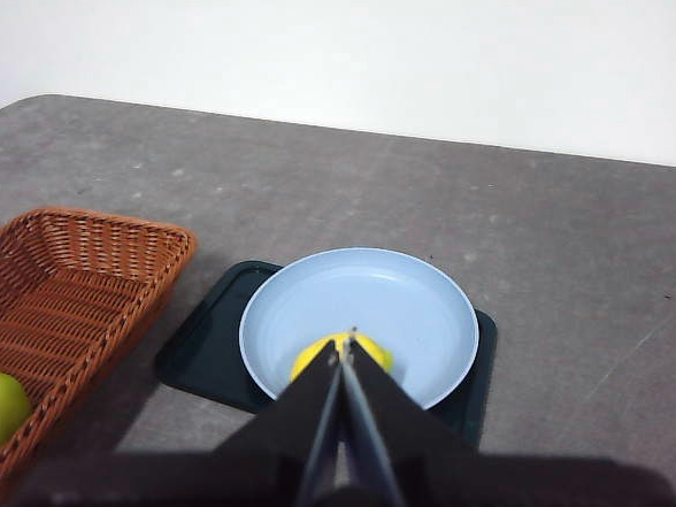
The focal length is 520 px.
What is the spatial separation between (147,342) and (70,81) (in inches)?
26.13

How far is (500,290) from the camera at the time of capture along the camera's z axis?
0.507m

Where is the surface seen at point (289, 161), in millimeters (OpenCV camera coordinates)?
(-68, -129, 724)

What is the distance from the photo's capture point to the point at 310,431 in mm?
86

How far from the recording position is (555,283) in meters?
0.512

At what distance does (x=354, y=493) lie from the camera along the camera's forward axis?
0.083 metres

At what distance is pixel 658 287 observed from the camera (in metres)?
0.503

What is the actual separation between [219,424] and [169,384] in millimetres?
59

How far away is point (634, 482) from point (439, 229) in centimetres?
54.5

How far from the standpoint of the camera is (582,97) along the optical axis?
0.674 m

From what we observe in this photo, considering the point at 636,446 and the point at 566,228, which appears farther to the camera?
the point at 566,228

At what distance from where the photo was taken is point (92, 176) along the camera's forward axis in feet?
2.305

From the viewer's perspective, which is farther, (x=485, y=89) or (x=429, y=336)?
(x=485, y=89)

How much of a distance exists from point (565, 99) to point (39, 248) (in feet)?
2.120

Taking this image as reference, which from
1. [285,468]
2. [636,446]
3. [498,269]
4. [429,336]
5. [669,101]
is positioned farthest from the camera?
[669,101]

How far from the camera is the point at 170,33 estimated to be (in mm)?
803

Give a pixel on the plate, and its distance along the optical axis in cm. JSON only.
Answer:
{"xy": [354, 300], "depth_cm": 48.2}

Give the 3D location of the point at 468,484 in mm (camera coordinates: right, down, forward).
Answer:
(14, 24, 54)

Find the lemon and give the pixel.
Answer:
[373, 353]
